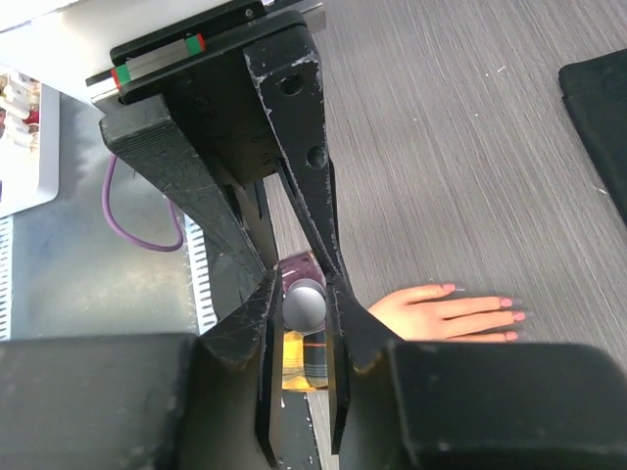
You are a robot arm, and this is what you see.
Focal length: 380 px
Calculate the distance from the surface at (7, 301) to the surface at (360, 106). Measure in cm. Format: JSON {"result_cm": 64.0}
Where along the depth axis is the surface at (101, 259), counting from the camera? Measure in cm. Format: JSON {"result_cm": 58.4}
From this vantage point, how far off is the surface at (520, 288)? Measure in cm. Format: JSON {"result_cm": 40.5}
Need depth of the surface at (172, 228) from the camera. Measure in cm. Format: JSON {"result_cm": 55.5}
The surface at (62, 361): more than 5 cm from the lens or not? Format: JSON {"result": false}
